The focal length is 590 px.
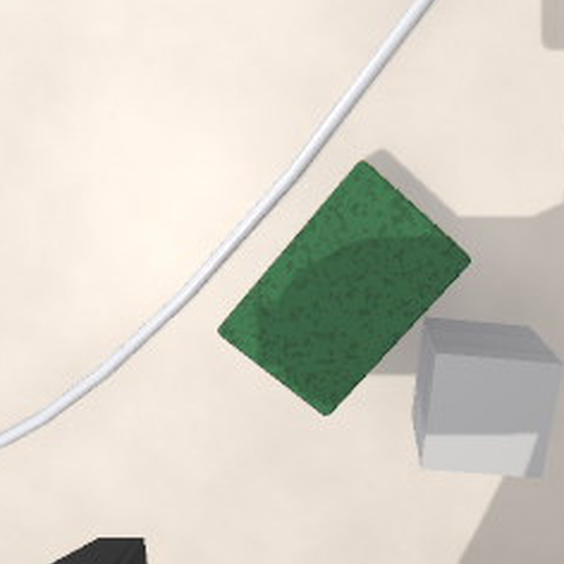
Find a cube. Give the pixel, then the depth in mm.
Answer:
(483, 397), 202 mm

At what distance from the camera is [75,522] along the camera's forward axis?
0.292 meters

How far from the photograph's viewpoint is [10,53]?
0.817ft

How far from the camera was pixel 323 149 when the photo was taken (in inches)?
9.39

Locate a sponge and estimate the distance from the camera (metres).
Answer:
(345, 290), 0.221 metres

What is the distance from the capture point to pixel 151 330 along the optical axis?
260 mm

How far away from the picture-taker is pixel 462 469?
0.688 feet

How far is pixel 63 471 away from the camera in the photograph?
287 millimetres

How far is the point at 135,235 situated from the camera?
258 mm

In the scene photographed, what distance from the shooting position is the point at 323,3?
227 mm
